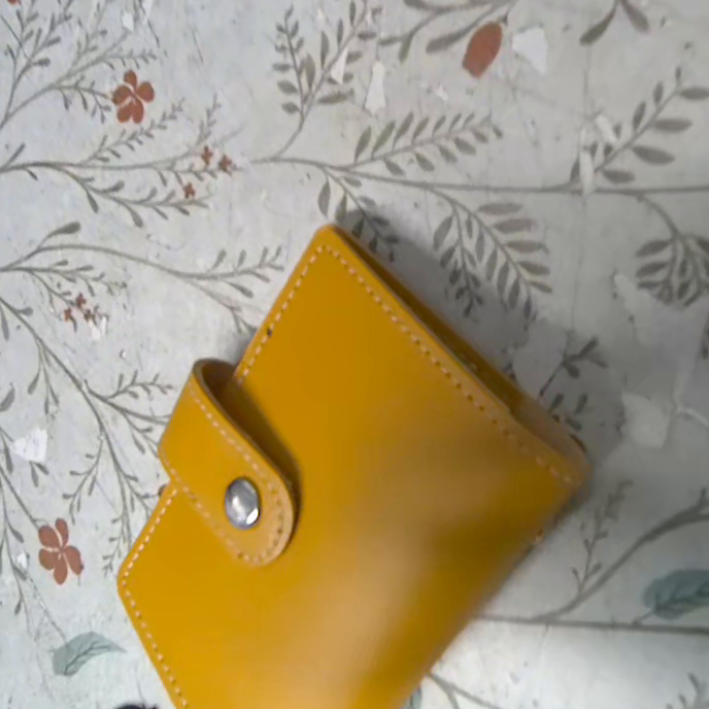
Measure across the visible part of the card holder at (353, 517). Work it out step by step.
True size ≈ 7.7 cm
Edge pixels: (168, 424), (442, 653)
Apparent size = √((442 − 168)² + (653 − 424)²) = 357 px
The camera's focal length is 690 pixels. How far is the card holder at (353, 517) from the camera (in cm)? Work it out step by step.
Distance from the camera = focal length × true size / apparent size = 690 × 7.7 / 357 = 14.9 cm
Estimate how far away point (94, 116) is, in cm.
19.3
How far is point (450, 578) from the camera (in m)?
0.13
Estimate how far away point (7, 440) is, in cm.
21.1
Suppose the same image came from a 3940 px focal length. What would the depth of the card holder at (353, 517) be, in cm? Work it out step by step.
Distance from the camera = focal length × true size / apparent size = 3940 × 7.7 / 357 = 85.0 cm
